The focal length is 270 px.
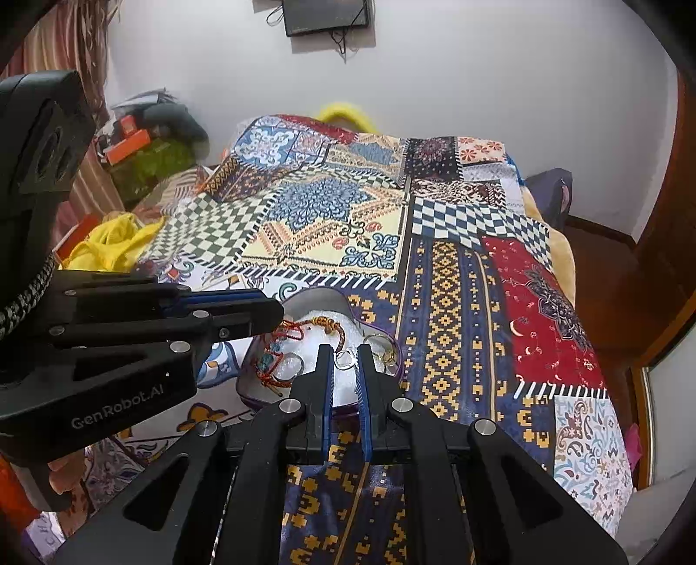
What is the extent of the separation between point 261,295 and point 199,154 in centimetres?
184.6

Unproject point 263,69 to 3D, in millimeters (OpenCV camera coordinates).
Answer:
(-395, -1145, 1024)

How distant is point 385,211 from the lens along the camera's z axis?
0.288 meters

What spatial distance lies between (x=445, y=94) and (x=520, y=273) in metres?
1.188

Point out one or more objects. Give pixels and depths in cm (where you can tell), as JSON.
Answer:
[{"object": "patchwork bedspread", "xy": [443, 278], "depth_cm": 22.1}, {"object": "purple-edged jewelry tray", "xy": [324, 299], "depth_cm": 19.6}, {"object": "braided bracelet", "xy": [329, 324]}]

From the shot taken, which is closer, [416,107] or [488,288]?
[488,288]

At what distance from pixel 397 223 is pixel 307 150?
37.6cm

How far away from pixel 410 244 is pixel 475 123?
1206 mm

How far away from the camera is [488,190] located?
0.475m

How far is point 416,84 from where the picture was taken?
0.950 metres

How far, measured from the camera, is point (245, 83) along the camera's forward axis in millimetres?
1095

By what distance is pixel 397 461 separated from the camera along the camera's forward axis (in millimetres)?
66

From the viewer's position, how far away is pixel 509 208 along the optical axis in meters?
0.449

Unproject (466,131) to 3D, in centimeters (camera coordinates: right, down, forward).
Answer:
(62.3, -76.8, 105.1)

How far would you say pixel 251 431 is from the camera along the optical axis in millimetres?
65

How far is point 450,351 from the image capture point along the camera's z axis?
17.3 cm

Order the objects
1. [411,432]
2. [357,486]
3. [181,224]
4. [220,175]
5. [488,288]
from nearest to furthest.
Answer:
[411,432] → [357,486] → [488,288] → [181,224] → [220,175]

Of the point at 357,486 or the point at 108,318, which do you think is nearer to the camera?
the point at 108,318
